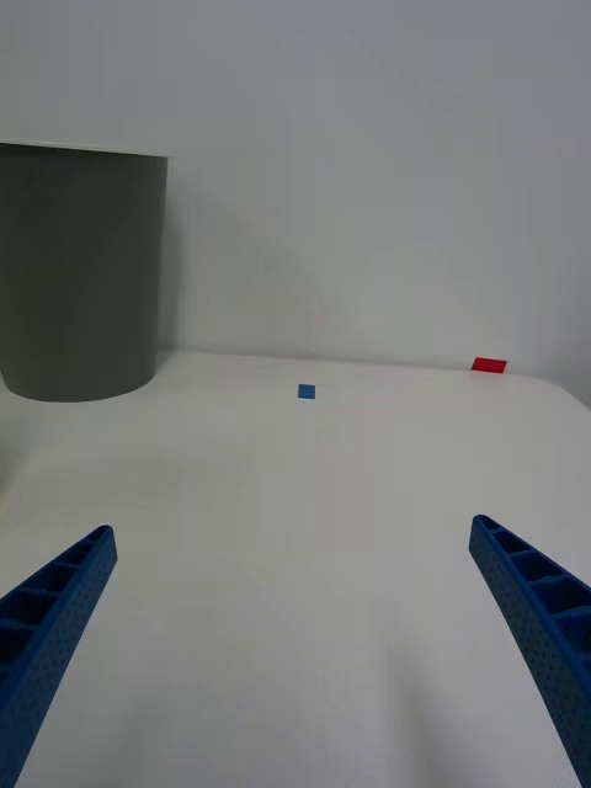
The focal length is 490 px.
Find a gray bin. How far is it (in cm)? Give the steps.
Location: (79, 271)
Edge pixels: (83, 150), (83, 400)
Span in pixels = 400 - 150 = 250 px
Real span ~ 22.5 cm
Depth = focal length * real span / span in pixels = 490 * 22.5 / 250 = 44.1 cm
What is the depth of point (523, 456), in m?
0.458
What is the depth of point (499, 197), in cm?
55.9
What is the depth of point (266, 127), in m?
0.520
